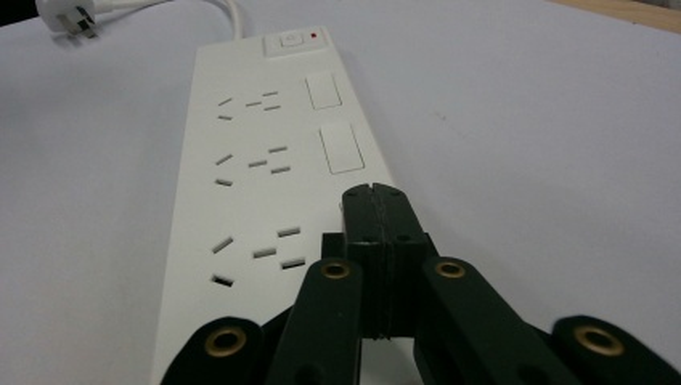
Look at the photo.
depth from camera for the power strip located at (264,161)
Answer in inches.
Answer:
Roughly 5.7 in.
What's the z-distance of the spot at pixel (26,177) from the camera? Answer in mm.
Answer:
Roughly 189 mm.
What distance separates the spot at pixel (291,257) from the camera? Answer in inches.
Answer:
Roughly 4.5 in.
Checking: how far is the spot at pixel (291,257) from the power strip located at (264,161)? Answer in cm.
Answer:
Roughly 4.9 cm.
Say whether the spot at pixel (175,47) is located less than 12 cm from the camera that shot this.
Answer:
No.
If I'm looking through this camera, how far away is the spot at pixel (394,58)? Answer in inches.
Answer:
Roughly 9.3 in.
